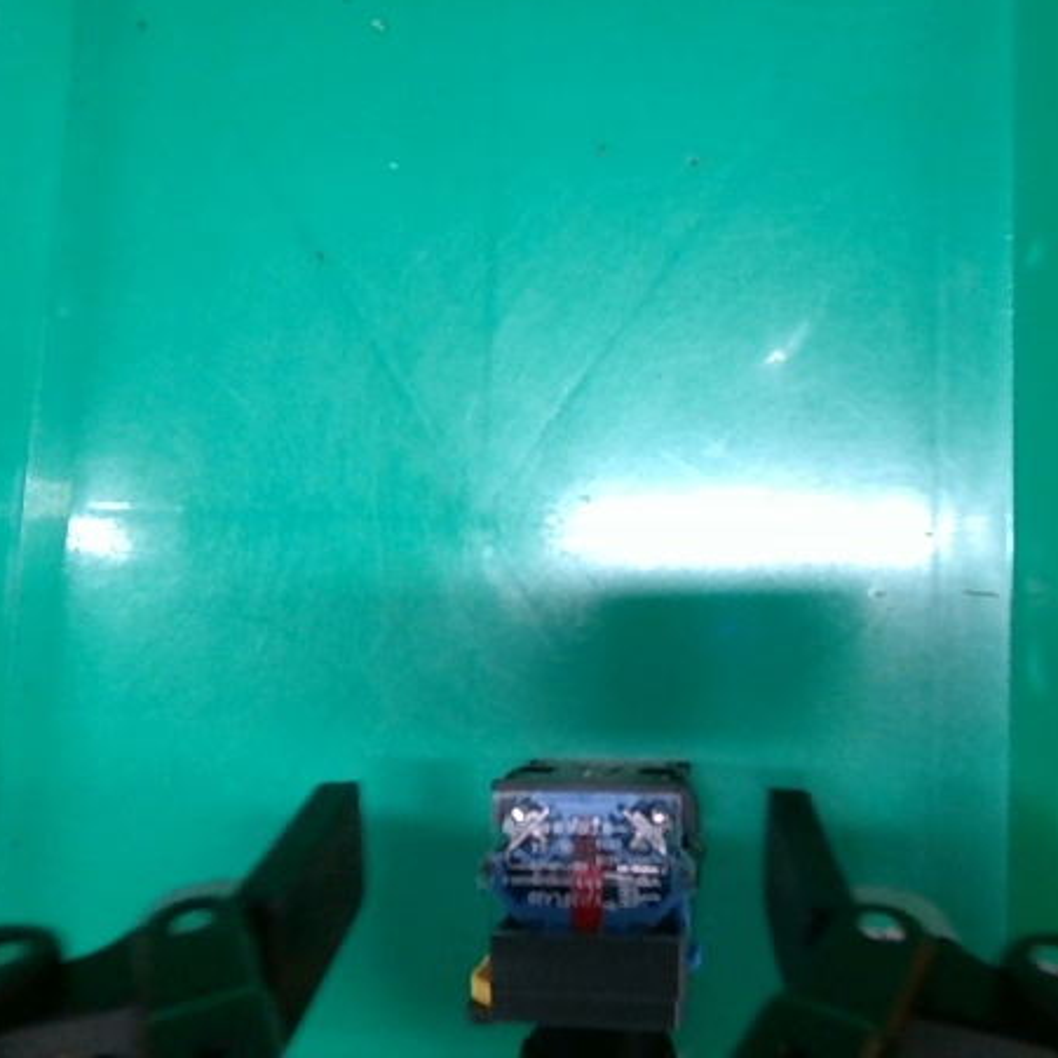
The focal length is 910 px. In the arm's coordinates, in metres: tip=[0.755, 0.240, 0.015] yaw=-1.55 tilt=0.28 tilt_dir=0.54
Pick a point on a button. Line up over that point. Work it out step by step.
Button: at (582, 890)
Spot straight below the gripper: (570, 829)
Error right in the picture ≈ 0.004 m
Error up in the picture ≈ -0.007 m
Picture right, in the arm's axes = (cos(yaw), sin(yaw)) = (cos(-1.55), sin(-1.55)) = (0.021, -1.000)
Picture up, in the arm's axes = (-sin(yaw), cos(yaw)) = (1.000, 0.021)
Move = error right * picture right + error up * picture up = 0.004 * (0.021, -1.000) + (-0.007) * (1.000, 0.021) = (-0.007, -0.004) m
New position = tip + move = (0.755, 0.240) + (-0.007, -0.004) = (0.748, 0.236) m
Length of the move = sqrt((-0.007)^2 + (-0.004)^2) = 0.008 m
Already lined up (within 0.02 m)? 0.008 < 0.02, so yes
